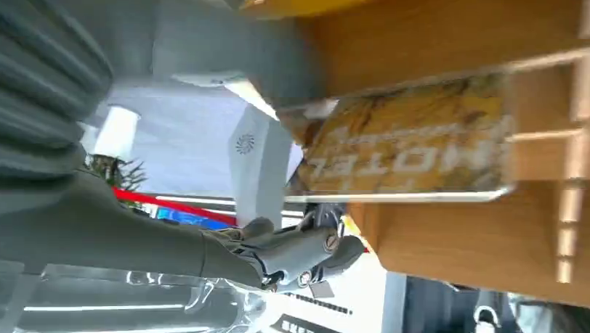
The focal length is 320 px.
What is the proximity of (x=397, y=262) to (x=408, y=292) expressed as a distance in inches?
235.47

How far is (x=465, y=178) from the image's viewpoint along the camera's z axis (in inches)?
2.47

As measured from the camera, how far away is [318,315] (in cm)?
527.5

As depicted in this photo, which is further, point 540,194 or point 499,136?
point 540,194

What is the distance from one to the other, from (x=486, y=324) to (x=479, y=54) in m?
1.860

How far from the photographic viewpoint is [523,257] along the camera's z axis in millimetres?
159

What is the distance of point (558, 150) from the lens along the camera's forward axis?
0.141 metres

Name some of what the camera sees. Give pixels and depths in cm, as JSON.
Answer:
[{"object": "yellow card marked HOTEL", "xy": [415, 137], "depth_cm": 8.1}]

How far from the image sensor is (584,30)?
72 millimetres

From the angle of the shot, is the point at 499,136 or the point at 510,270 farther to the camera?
the point at 510,270

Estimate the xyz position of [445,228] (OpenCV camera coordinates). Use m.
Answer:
(0.090, 0.037, 0.185)

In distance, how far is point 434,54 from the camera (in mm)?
95

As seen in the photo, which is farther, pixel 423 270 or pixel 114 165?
pixel 114 165

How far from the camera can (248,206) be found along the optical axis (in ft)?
3.934

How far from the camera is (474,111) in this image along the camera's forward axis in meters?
0.077

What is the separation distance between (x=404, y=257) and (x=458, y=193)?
146 millimetres

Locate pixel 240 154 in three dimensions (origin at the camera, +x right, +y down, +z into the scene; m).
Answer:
(-0.223, -0.051, 1.287)

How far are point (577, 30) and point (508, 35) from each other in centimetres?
1.4
